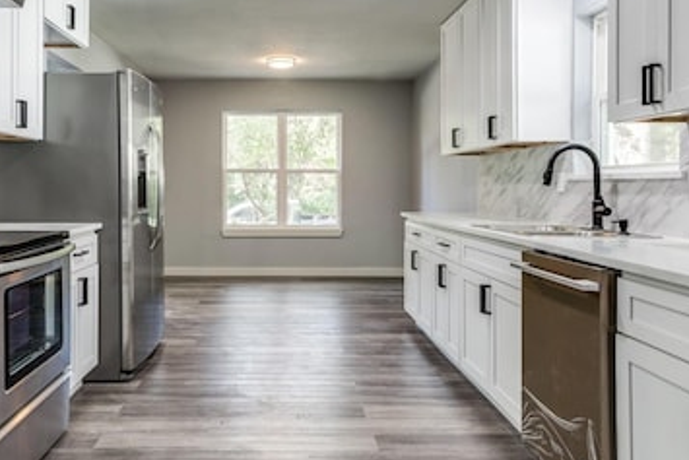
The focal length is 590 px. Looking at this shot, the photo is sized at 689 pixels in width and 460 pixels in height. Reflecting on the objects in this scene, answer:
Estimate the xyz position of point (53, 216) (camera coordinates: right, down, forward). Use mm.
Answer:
(-1698, -81, 3272)

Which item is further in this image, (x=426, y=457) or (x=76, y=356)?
(x=76, y=356)

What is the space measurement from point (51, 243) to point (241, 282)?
4.38 m

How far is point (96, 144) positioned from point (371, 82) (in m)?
4.63

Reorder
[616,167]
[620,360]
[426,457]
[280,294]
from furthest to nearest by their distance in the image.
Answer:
[280,294], [616,167], [426,457], [620,360]

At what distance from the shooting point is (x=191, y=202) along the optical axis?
7.18m

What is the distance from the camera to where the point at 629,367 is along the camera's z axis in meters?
1.84

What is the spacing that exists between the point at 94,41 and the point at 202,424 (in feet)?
12.0

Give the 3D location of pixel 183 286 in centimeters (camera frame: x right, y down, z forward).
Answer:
(-181, 62, 647)

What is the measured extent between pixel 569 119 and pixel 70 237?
2808 mm

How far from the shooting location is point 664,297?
5.45 ft

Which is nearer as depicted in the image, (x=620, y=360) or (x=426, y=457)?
(x=620, y=360)

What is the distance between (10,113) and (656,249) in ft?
9.44

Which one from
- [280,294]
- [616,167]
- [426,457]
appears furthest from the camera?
[280,294]

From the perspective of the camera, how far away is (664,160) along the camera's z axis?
2751mm

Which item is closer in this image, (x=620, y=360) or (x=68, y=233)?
(x=620, y=360)

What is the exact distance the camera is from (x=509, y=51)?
11.2 ft

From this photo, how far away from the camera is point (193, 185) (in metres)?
7.17

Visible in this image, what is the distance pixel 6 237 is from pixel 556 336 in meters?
2.19

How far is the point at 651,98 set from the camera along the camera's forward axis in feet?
7.11

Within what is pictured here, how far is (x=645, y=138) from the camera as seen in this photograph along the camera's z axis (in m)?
2.91

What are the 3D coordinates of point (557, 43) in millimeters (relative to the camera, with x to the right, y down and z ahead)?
(1205, -1072, 3380)

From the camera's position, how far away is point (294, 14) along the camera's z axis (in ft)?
14.4
